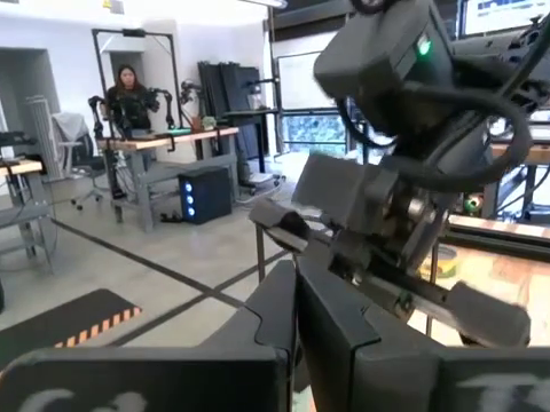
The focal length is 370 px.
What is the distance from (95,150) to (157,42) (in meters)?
1.494

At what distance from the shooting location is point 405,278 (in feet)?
0.729

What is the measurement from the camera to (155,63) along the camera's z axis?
4.454m

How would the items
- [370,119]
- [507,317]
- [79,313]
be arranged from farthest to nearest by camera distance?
[79,313] → [370,119] → [507,317]

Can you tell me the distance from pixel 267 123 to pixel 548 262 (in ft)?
15.266

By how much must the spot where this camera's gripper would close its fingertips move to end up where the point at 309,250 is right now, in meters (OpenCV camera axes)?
(0.019, 0.011, 0.155)

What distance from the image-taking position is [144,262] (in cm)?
278.9

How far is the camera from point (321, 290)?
0.082 meters

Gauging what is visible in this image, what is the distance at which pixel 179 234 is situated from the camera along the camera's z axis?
10.908ft

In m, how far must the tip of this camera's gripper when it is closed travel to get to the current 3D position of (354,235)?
0.130

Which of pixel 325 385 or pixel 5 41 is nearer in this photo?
pixel 325 385

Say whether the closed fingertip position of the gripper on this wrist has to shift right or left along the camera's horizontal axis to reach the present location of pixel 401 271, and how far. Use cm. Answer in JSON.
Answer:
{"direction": "right", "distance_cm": 7.1}

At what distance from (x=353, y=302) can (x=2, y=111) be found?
18.062 feet

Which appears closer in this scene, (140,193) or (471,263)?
(471,263)

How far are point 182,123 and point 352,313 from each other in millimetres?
4172

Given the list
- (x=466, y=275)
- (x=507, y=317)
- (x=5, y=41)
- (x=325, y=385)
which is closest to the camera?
(x=325, y=385)

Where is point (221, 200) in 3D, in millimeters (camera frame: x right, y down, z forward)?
(-529, -50, 3642)

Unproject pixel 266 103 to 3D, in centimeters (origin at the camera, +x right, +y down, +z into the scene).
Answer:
(-12.6, -141.4, 514.0)

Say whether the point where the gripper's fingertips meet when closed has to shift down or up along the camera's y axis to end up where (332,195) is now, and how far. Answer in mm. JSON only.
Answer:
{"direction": "up", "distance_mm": 26}

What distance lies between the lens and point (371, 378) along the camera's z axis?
0.053m

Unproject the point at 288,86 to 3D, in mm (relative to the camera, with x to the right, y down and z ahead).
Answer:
(176, -1668, 5203)

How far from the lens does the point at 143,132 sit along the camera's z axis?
3.606 m

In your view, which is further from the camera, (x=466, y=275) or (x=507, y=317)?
(x=466, y=275)

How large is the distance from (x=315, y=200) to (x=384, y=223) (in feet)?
0.130

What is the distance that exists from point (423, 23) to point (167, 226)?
3.552 meters

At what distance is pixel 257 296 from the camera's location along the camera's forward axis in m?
0.078

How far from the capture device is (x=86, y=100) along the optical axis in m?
4.538
